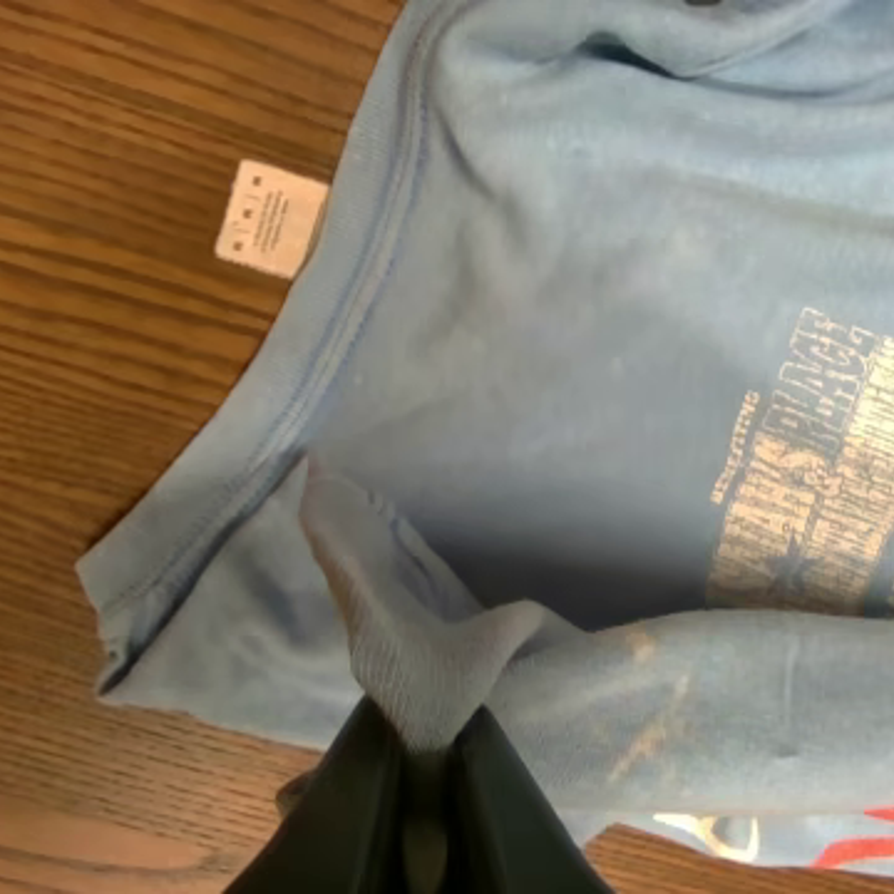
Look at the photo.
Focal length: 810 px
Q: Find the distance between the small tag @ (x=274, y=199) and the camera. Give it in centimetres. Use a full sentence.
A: Looking through the camera, the small tag @ (x=274, y=199) is about 21.2 cm away.
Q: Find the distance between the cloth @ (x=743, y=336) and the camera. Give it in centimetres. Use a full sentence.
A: Looking through the camera, the cloth @ (x=743, y=336) is about 22.4 cm away.
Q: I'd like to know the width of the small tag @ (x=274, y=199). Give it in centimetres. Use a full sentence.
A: The small tag @ (x=274, y=199) is approximately 2.3 cm in width.
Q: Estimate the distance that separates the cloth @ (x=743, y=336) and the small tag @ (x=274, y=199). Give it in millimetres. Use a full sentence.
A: The 3D distance between the cloth @ (x=743, y=336) and the small tag @ (x=274, y=199) comes to 133 mm.
